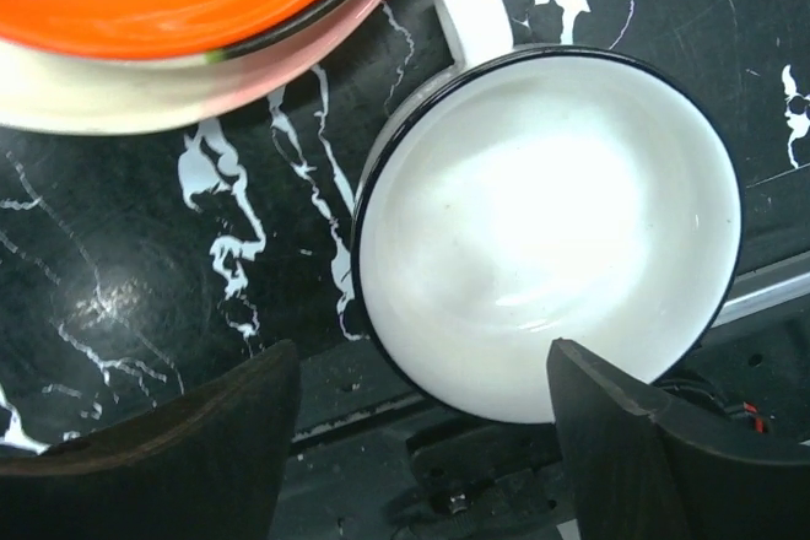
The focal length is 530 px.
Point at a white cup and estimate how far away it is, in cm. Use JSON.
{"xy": [545, 230], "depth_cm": 18.9}
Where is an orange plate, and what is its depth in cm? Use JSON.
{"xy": [112, 21], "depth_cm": 11.2}
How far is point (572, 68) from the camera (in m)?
0.13
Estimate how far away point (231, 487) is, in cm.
9.7
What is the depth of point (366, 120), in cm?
17.4
